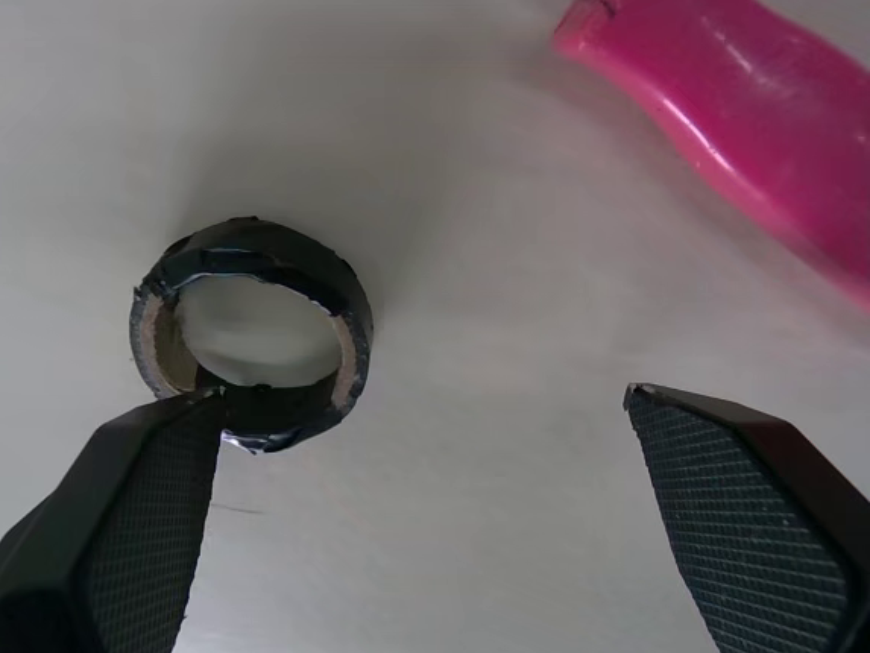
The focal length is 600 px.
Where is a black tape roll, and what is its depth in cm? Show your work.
Pixel: (226, 257)
Edge pixels: (155, 267), (359, 394)
Size in pixels = √((359 - 155)² + (394 - 267)²) = 240 px
Physical size ≈ 3.8 cm
Distance from the camera = focal length · physical size / size in pixels = 600 · 3.8 / 240 = 9.5 cm
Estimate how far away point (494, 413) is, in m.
0.116
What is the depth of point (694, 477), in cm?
8.2
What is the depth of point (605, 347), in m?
0.108
